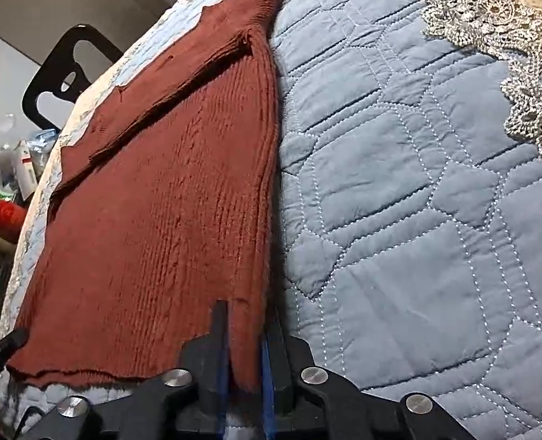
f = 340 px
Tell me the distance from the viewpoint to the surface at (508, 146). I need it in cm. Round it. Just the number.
10
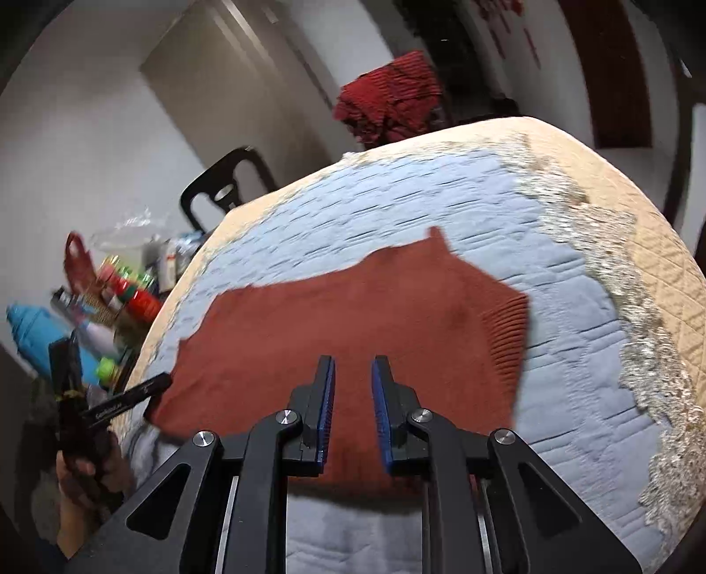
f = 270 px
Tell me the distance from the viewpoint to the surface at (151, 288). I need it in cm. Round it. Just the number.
64
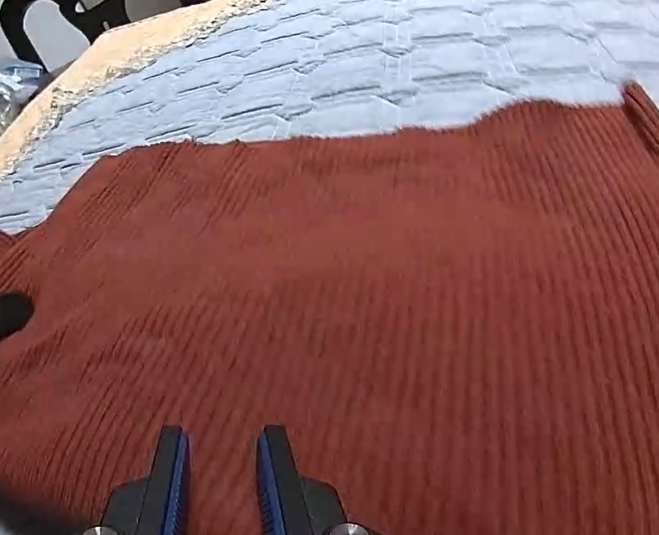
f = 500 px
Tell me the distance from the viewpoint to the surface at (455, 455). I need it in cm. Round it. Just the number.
11
